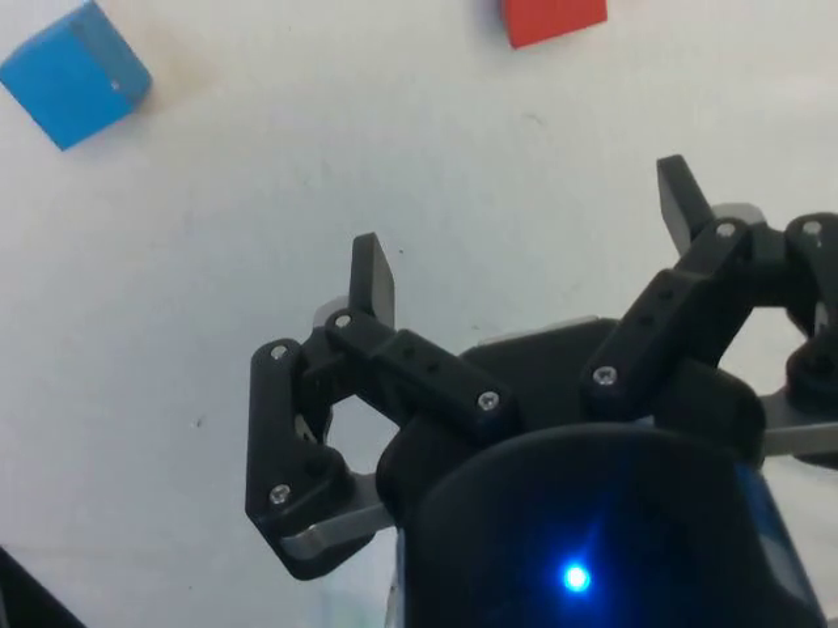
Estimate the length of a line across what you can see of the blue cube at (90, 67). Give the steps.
Physical size ≈ 6.5 cm
Endpoints: (30, 113), (125, 41)
Size in the image = √((125 - 30)² + (113 - 41)²) = 119 px
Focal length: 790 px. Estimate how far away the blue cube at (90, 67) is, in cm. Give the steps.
Depth = focal length × physical size / size in the image = 790 × 6.5 / 119 = 43.2 cm
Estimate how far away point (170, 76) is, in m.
0.46
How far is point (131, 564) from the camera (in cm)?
72.0
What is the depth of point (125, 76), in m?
0.42
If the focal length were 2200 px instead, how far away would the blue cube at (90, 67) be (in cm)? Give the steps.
Depth = focal length × physical size / size in the image = 2200 × 6.5 / 119 = 120.2 cm
